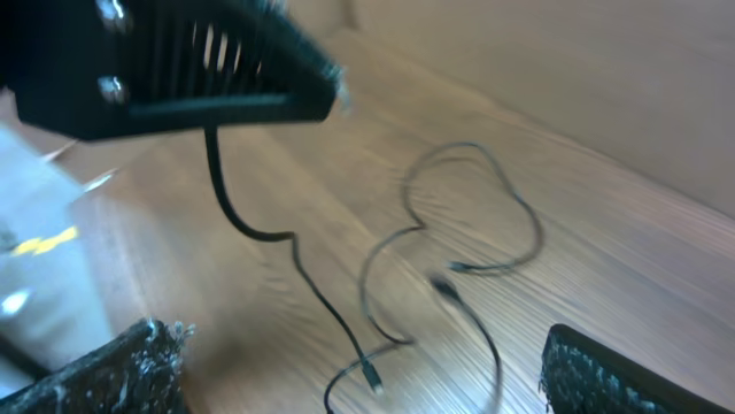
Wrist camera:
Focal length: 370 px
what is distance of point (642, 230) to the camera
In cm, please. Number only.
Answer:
54.6
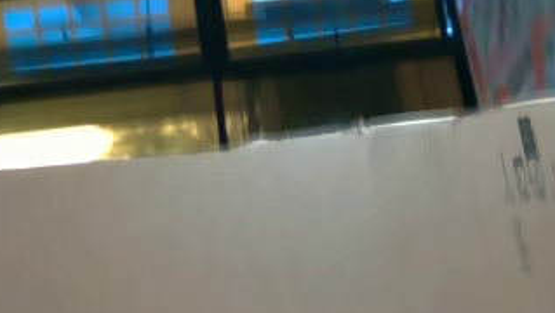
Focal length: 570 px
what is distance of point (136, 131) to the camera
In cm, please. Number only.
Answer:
262.2
